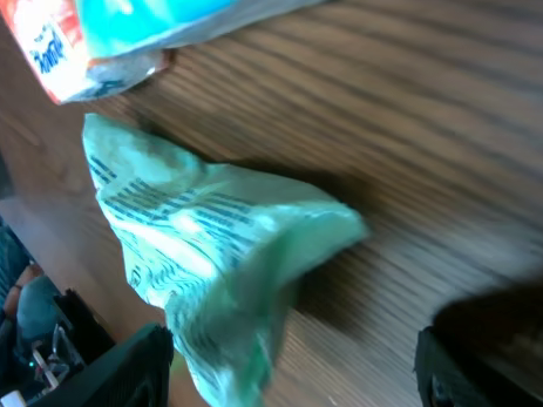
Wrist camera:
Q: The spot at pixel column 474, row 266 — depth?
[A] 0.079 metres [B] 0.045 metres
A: A
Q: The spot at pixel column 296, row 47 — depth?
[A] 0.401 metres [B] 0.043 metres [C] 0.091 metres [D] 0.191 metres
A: C
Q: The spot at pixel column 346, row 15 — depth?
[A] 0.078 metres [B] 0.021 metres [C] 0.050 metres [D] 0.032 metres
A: A
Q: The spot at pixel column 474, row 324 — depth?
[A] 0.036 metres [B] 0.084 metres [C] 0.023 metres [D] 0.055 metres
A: B
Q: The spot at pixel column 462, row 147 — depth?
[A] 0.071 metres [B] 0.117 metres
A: A
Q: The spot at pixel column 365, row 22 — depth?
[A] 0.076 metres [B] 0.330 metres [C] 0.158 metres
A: A
